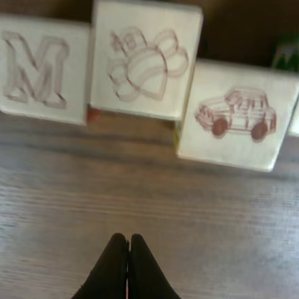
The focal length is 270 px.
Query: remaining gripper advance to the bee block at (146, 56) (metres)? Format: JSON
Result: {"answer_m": 0.010}
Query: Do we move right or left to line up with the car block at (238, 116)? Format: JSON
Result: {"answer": "right"}
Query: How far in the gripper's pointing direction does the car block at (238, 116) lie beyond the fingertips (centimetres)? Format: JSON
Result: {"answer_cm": 0.6}
